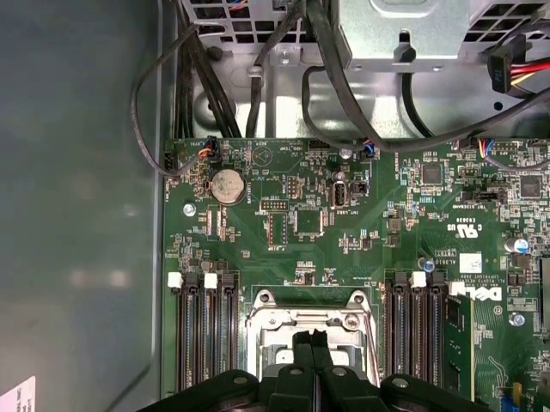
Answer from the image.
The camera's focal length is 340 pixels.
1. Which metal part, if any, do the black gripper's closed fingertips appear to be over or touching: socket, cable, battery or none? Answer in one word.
Socket
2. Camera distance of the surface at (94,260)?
14.0 cm.
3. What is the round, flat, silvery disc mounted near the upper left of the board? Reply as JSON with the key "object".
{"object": "coin cell battery"}
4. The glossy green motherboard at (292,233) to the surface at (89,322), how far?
11.4 cm.
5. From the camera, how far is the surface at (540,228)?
20.0 cm.
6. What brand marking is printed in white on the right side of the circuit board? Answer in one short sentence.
The white marking is the Dell logo.
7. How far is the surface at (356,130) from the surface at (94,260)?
16.6 cm.
